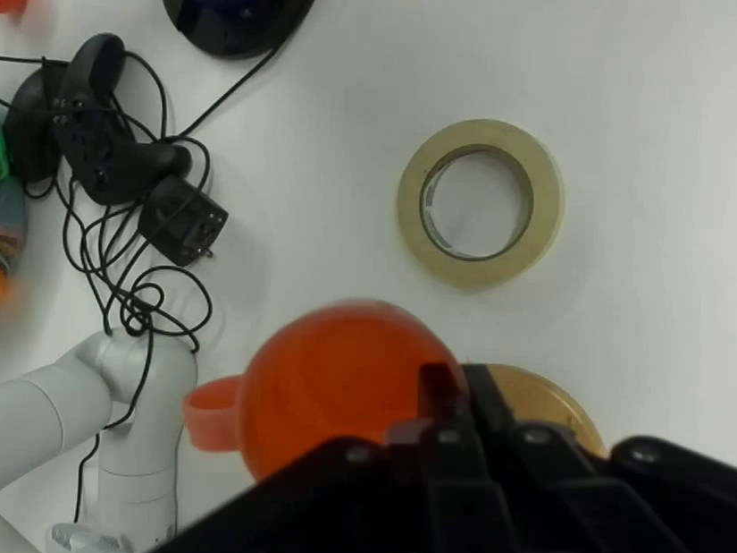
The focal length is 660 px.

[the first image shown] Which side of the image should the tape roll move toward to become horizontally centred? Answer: left
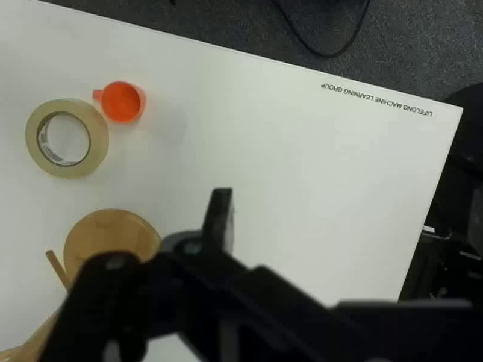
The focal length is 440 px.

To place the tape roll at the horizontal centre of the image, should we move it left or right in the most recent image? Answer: right
